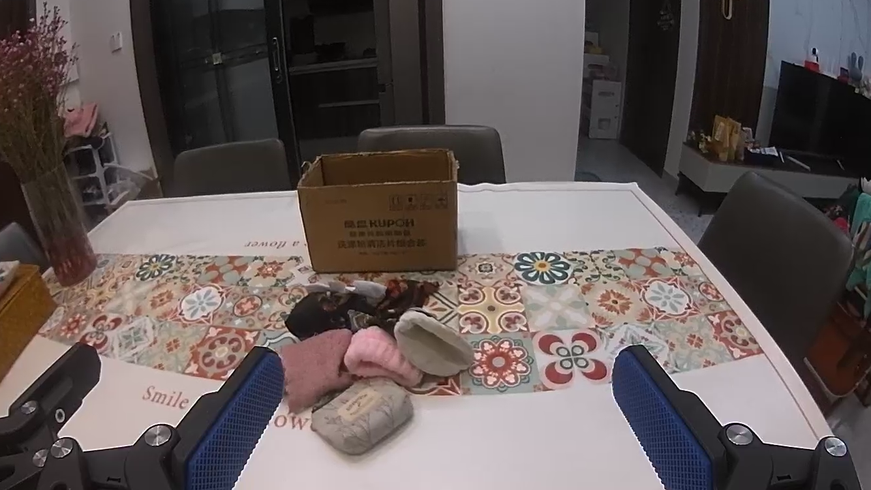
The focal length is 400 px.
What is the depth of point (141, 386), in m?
0.387
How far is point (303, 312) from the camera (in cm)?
46.4
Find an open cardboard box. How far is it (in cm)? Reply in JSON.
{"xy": [382, 210], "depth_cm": 56.0}
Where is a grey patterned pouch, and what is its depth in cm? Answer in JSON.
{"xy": [362, 417], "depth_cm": 35.7}
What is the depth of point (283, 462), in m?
0.331
